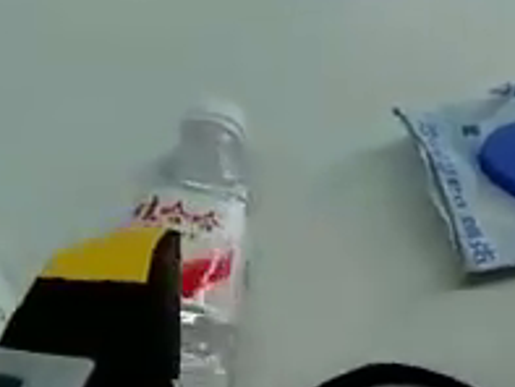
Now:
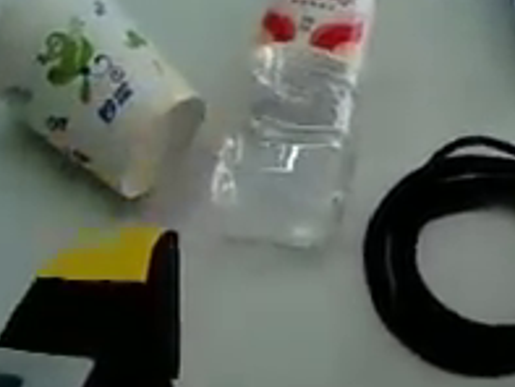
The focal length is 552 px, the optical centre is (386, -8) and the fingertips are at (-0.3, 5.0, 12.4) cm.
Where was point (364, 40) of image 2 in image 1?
[234, 273]
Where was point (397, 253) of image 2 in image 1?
out of view
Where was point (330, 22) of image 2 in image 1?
[191, 257]
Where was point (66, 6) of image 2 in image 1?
out of view
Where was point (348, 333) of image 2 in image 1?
out of view
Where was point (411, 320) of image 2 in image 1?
out of view
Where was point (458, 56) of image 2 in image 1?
[359, 233]
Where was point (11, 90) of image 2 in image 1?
out of view
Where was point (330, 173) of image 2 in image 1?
out of view
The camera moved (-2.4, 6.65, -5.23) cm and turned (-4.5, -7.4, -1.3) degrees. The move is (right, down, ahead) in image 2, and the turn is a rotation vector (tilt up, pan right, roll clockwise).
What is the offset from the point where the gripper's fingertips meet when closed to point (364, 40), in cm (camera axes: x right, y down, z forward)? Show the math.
Same point in image 1: (234, 273)
Lens distortion: too large to triangulate
Estimated depth ≈ 24.5 cm
Right of the camera = (x − centre x) × depth / focal length = (364 − 386) × 24.5 / 552 = -1.0 cm
Down from the camera = (y − centre y) × depth / focal length = (40 − (-8)) × 24.5 / 552 = 2.1 cm
From the fingertips = (right, down, depth) − fingertips = (-1.0, 2.1, 24.5) − (-0.3, 5.0, 12.4) = (-0.7, -2.9, 12.1) cm
Between the fingers? no
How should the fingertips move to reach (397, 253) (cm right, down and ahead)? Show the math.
Same point in image 1: out of view, so can't triangulate
Estimated depth ≈ 21.0 cm
Right of the camera ≈ 0.5 cm
Down from the camera ≈ 10.8 cm
From the fingertips = (right, down, depth) − fingertips = (0.5, 10.8, 21.0) − (-0.3, 5.0, 12.4) = (0.8, 5.8, 8.6) cm
Between the fingers? no
